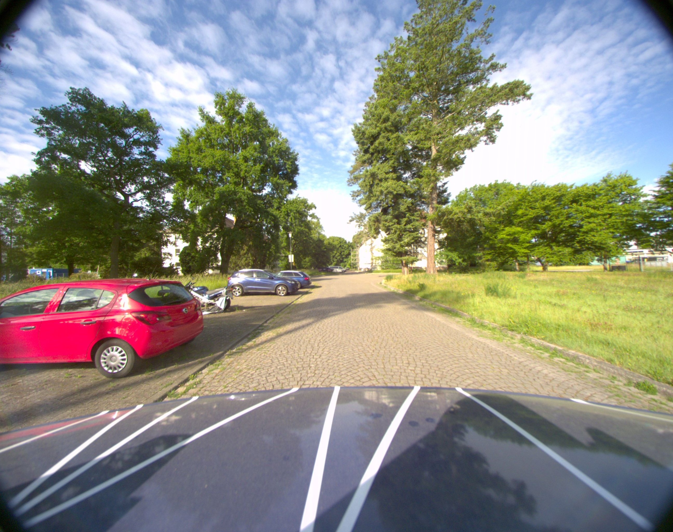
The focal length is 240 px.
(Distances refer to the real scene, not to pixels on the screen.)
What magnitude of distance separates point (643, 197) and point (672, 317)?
2640 centimetres

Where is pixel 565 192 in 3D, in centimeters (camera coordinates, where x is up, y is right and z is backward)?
(837, 2517, -2609)

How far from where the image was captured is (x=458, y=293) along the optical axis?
1098 centimetres

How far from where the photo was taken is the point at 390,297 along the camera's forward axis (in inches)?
503

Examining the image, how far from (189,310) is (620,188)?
35.8 meters

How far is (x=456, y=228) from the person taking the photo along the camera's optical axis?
76.8 ft

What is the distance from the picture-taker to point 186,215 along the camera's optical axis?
22927 millimetres

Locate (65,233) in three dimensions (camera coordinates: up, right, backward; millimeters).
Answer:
(3038, -23340, -20269)

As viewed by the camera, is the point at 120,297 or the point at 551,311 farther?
the point at 551,311

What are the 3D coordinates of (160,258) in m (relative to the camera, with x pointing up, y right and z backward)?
(1.28, -23.06, -30.70)

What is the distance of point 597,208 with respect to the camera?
78.0ft

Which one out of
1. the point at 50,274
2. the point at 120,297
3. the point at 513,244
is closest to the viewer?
the point at 120,297

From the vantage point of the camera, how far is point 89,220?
794 inches

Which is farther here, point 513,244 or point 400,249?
point 513,244

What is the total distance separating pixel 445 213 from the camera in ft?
68.7

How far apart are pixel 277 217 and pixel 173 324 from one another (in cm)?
3005

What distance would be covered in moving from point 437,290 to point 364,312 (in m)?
5.29

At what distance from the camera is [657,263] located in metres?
34.9

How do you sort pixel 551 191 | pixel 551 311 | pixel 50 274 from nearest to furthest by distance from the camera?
pixel 551 311, pixel 551 191, pixel 50 274

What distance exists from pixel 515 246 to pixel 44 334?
119 feet

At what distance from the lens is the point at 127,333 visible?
11.6 ft

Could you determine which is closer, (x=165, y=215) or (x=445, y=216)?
(x=445, y=216)

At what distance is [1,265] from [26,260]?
2.06 meters
